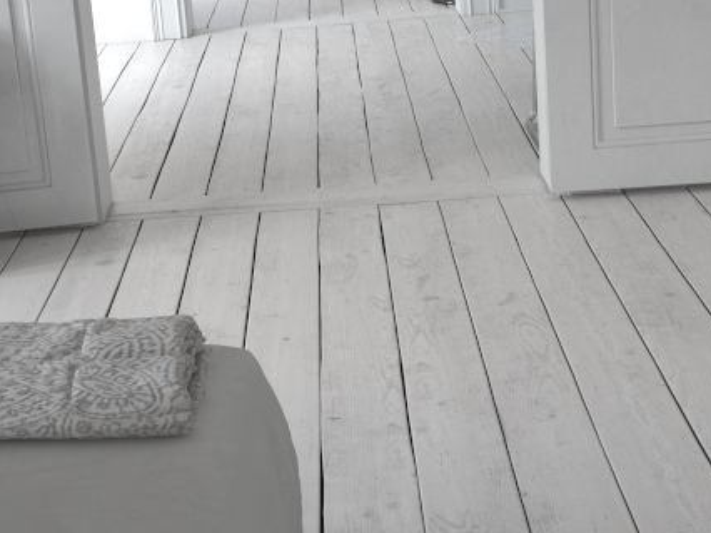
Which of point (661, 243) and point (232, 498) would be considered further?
point (661, 243)

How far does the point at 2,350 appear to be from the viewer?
185cm

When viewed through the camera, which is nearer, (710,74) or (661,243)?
(661,243)

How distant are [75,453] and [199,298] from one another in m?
2.03

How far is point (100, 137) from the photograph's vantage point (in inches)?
174

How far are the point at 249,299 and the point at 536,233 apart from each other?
82 cm

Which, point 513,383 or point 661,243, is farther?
point 661,243

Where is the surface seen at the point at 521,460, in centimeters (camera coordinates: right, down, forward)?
(30, 35, 282)

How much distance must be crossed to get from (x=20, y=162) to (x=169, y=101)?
1735 mm

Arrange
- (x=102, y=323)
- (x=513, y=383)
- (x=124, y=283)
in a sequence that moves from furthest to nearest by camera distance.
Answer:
(x=124, y=283) > (x=513, y=383) > (x=102, y=323)

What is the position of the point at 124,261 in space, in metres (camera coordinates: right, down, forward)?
(-0.63, -0.01, 4.03)

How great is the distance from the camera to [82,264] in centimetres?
402

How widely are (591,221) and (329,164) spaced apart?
1027 mm

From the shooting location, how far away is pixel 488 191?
14.5ft

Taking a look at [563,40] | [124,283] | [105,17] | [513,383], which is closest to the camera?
[513,383]

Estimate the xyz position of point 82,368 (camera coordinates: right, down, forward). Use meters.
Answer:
(-0.33, 0.12, 1.78)

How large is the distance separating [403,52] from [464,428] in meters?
3.73

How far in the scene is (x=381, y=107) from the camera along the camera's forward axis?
217 inches

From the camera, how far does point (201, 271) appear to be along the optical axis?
3909mm

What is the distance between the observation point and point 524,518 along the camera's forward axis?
262 cm

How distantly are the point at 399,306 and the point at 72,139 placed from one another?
3.93 feet

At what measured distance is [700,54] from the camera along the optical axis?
4176 millimetres

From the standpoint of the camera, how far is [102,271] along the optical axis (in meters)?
3.96
